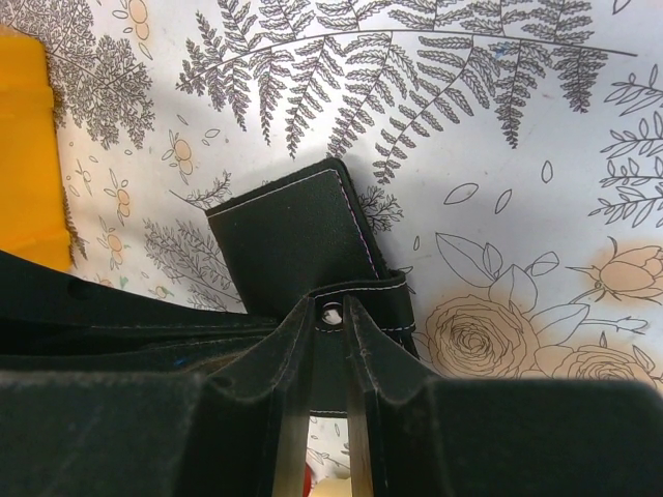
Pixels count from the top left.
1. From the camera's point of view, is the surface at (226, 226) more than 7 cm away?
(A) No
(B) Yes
B
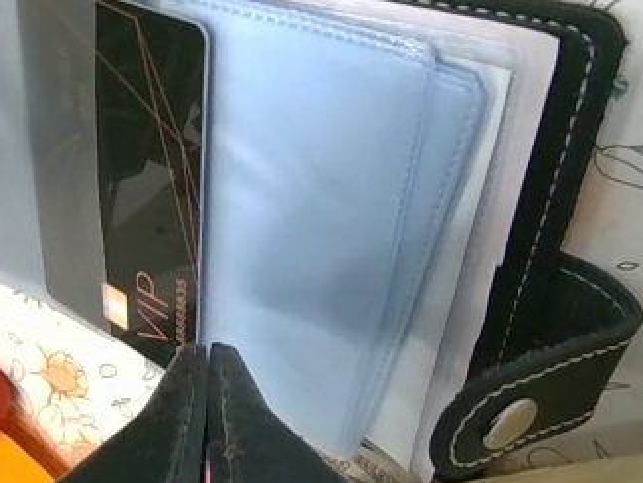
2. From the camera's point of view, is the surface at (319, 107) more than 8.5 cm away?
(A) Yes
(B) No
A
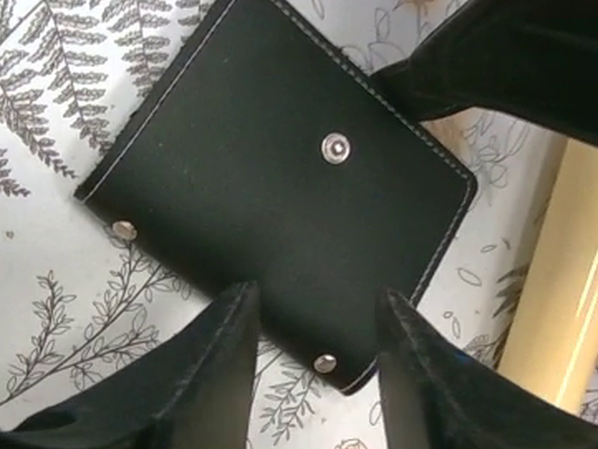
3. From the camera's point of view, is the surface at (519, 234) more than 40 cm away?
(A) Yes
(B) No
B
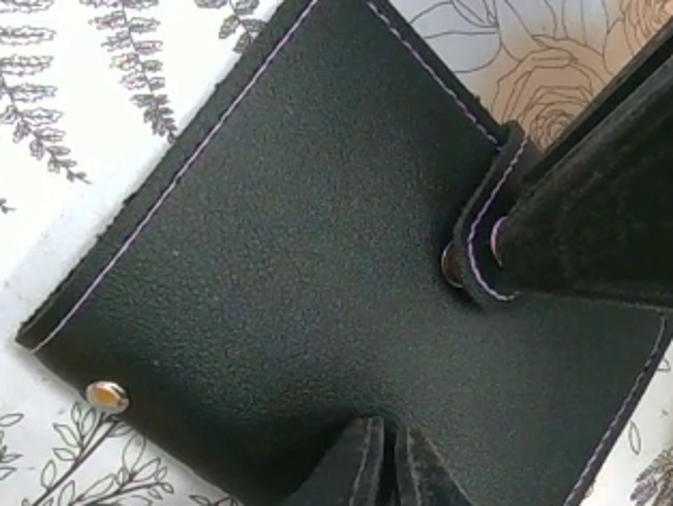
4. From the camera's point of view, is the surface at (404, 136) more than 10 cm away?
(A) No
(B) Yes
B
